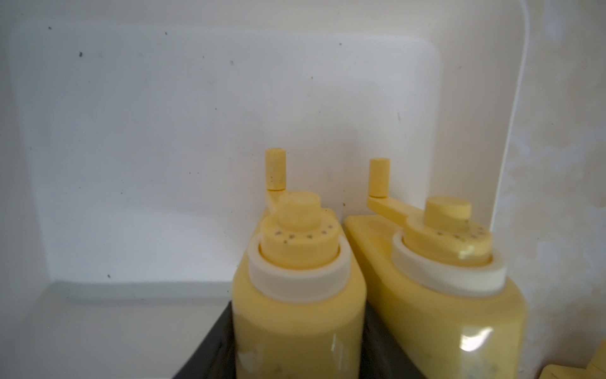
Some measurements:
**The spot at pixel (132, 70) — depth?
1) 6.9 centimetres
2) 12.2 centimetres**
2)

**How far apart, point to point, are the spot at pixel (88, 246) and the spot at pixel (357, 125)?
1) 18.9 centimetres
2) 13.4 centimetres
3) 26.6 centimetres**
1)

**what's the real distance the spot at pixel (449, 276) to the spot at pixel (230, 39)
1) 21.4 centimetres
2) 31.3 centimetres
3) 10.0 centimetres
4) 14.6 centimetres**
4)

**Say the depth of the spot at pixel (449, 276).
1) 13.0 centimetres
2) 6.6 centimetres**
2)

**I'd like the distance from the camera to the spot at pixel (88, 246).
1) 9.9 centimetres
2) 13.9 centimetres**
2)

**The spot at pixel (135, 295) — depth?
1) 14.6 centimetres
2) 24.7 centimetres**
1)

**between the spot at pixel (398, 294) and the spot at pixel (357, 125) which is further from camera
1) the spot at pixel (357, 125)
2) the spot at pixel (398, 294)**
1)

